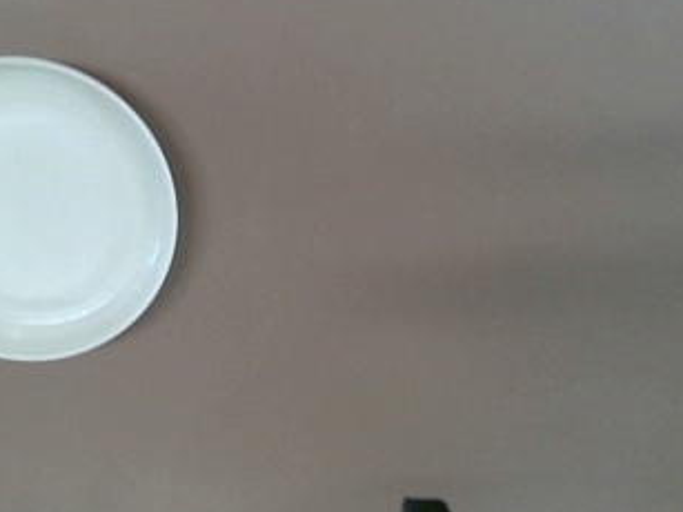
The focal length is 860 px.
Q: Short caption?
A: Empty white plate at left
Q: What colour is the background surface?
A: Greyish brown
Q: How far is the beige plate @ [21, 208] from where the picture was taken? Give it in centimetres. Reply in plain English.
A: 53.7 centimeters from the camera.
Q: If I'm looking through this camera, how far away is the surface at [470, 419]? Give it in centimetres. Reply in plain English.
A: Estimated at 62.7 centimeters.
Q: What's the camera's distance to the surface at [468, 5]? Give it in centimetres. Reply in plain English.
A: About 53.3 centimeters.
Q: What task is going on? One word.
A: Unclear
